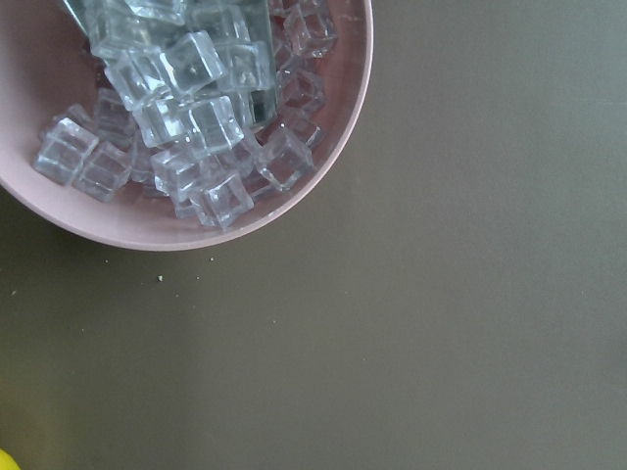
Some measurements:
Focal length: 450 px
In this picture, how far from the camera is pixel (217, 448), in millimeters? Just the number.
324

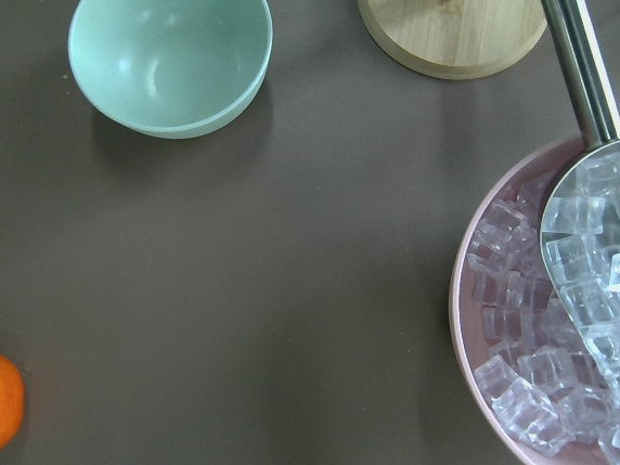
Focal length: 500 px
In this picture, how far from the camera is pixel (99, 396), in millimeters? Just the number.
345

